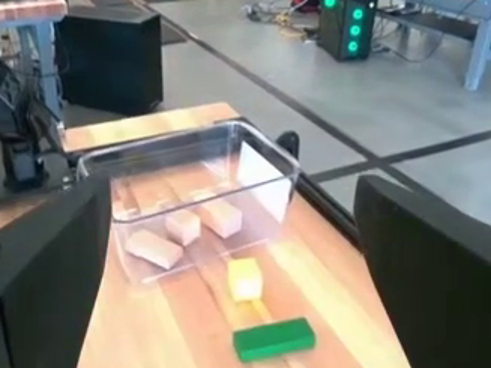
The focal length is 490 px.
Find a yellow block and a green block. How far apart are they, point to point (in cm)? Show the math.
Yellow block: pixel (243, 268), depth ≈ 52.4 cm
Green block: pixel (269, 340), depth ≈ 45.6 cm
Difference across the image ≈ 5.1 cm
Depth difference = 52.4 - 45.6 = 6.8 cm
Total distance = √(difference across the image² + depth difference²) = √(5.1² + 6.8²) = 8.5 cm
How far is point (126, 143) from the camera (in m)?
0.798
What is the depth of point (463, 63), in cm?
351.3
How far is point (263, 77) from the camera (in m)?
3.304
